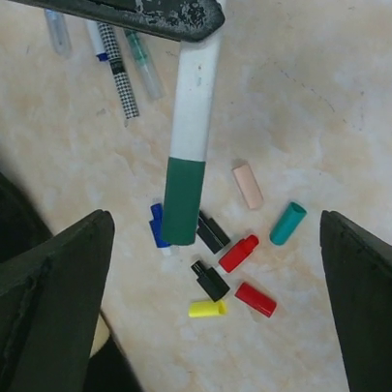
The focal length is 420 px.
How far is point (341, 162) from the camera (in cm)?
26.2
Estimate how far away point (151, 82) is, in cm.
30.7
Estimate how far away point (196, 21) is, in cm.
12.5
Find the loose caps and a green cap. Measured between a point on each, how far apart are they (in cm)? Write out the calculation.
Loose caps: pixel (239, 253), depth ≈ 29.9 cm
Green cap: pixel (183, 198), depth ≈ 14.1 cm
Offset in the image plane ≈ 5.7 cm
Depth offset = 29.9 - 14.1 = 15.8 cm
Straight-line distance = √(offset in the image plane² + depth offset²) = √(5.7² + 15.8²) = 16.8 cm
